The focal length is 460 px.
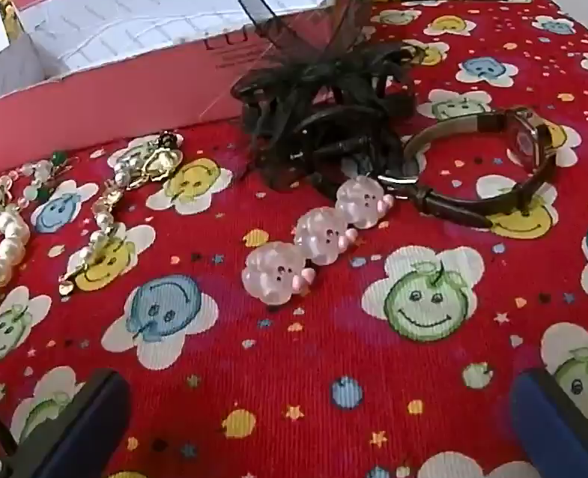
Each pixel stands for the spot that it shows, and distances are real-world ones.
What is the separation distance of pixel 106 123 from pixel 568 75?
26.3 centimetres

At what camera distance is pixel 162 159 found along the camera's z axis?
21.4 centimetres

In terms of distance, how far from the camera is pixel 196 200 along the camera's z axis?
19.6cm

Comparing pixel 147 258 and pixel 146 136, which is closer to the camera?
pixel 147 258

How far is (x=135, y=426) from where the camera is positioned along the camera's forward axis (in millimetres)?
121

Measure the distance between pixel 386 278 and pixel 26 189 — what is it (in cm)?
18.9

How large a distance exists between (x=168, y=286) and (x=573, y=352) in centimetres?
13.5

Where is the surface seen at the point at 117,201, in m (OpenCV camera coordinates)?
(-0.081, -0.017, 0.199)

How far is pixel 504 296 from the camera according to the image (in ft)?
0.431

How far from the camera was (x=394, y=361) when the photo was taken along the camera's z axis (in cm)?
12.4

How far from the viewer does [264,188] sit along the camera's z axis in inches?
7.55

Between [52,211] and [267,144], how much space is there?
121 mm

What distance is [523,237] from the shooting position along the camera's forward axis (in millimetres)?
145

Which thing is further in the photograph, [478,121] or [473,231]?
[478,121]

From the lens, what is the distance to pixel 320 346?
0.132 m

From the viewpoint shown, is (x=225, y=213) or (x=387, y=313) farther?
(x=225, y=213)

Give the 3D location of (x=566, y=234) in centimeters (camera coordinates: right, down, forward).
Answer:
(9.6, -0.1, 14.2)

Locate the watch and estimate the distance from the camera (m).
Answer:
(497,163), 0.178 m
